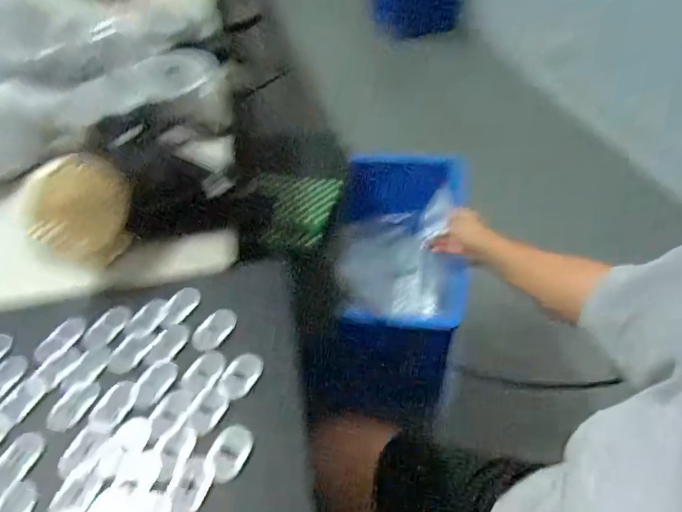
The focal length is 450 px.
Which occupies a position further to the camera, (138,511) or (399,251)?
(399,251)

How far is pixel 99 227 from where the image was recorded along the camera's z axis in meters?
0.43

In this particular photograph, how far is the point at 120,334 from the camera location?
399 mm

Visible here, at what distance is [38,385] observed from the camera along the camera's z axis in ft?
1.22

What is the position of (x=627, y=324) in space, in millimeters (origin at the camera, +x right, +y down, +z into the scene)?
(230, 55, 363)

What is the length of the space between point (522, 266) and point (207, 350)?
0.38m

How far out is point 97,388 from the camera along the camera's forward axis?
368 mm

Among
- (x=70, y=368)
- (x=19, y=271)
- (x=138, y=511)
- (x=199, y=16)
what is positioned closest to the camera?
(x=138, y=511)

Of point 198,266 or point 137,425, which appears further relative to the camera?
point 198,266

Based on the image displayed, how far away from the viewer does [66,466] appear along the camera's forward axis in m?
0.33

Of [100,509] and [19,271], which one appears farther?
[19,271]

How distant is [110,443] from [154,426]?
1.25 inches

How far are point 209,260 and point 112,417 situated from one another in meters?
0.17

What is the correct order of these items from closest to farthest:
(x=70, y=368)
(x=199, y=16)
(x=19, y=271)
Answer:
(x=70, y=368), (x=19, y=271), (x=199, y=16)

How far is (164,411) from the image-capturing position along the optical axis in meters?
0.35

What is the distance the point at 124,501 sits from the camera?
0.31 m

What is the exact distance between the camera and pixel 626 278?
367mm

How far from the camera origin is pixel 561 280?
49.6 cm

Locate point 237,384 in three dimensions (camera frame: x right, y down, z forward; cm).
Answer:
(-8.3, 10.3, 36.3)

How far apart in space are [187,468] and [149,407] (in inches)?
2.48

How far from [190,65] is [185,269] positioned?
0.33 meters

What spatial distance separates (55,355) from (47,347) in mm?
11

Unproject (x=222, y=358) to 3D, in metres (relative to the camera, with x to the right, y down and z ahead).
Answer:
(-0.101, 0.086, 0.381)
